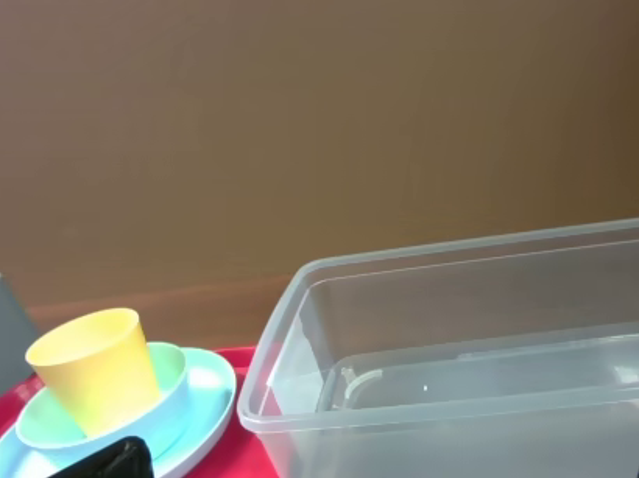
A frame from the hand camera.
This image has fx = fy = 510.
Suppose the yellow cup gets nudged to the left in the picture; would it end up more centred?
No

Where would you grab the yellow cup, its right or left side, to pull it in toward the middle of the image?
Right

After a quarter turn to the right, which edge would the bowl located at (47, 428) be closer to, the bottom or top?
Top

